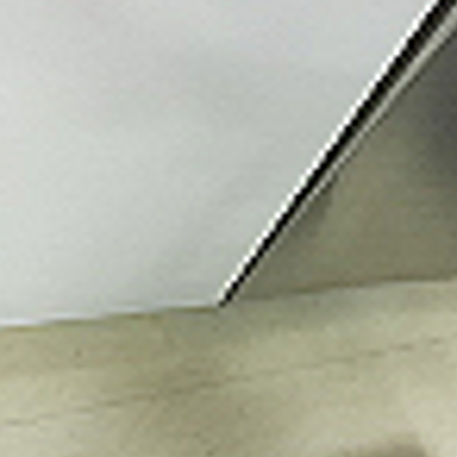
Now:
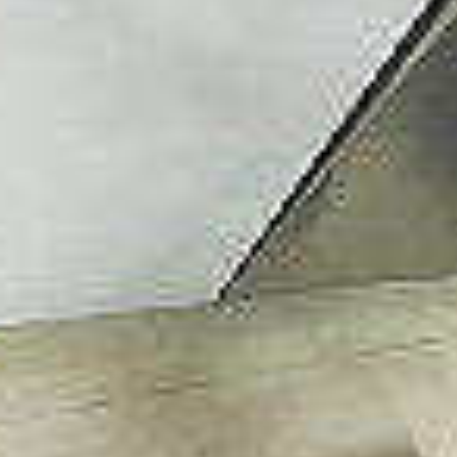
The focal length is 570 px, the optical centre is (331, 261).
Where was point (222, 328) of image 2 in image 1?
[228, 328]
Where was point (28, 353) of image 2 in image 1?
[37, 354]
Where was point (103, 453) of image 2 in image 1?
[111, 453]
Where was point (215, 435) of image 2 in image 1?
[223, 434]
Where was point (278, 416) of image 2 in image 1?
[285, 416]
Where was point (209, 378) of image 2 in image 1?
[216, 379]
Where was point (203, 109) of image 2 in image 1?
[212, 112]
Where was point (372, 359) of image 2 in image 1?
[378, 360]
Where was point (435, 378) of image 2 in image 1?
[440, 379]
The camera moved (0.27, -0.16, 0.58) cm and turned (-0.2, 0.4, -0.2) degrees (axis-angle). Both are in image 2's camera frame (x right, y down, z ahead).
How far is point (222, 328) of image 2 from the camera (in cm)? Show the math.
Same point in image 1: (228, 328)
Lens distortion: small
With the camera's turn undone = (228, 328) rotated by (0.2, -0.4, 0.2) degrees = (224, 326)
Parallax in x = 224 − 222 = 2 px, too small to triangulate
Depth by eye ≈ 95.4 cm
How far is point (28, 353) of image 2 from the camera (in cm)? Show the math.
Same point in image 1: (37, 354)
Lens distortion: small
With the camera's turn undone = (37, 354) rotated by (0.2, -0.4, 0.2) degrees = (32, 351)
Parallax in x = 32 − 28 = 4 px, too small to triangulate
Depth by eye ≈ 79.0 cm
